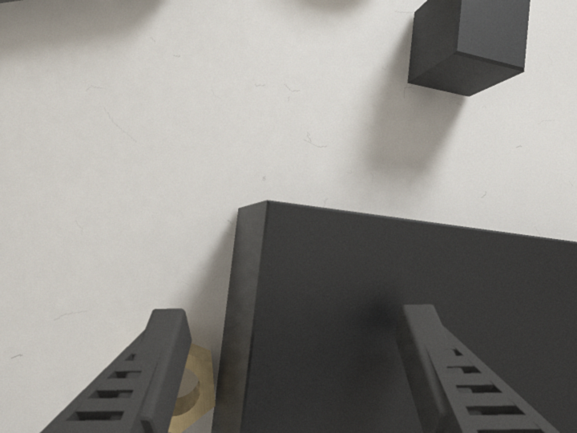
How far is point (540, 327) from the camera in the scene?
5.27 inches

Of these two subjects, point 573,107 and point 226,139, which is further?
point 573,107

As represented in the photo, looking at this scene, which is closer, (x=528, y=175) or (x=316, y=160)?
(x=316, y=160)

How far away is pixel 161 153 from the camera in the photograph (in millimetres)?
175

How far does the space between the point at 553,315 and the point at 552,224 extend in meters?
0.12

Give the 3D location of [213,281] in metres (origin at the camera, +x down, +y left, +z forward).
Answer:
(0.031, 0.036, 0.181)

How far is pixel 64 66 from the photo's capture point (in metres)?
0.17

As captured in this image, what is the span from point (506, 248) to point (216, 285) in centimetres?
12.2

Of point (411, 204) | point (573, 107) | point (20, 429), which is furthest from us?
point (573, 107)

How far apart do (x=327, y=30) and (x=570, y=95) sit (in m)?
0.16

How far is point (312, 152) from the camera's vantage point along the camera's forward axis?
0.634ft

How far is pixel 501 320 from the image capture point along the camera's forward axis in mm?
130

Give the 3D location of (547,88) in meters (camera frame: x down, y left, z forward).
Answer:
(-0.078, -0.158, 0.231)

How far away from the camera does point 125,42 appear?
172 millimetres

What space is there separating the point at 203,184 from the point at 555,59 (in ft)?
0.74

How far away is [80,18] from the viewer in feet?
0.55

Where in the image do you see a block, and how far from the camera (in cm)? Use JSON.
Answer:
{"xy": [468, 44], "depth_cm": 17.0}

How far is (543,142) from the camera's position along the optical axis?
22.9 centimetres
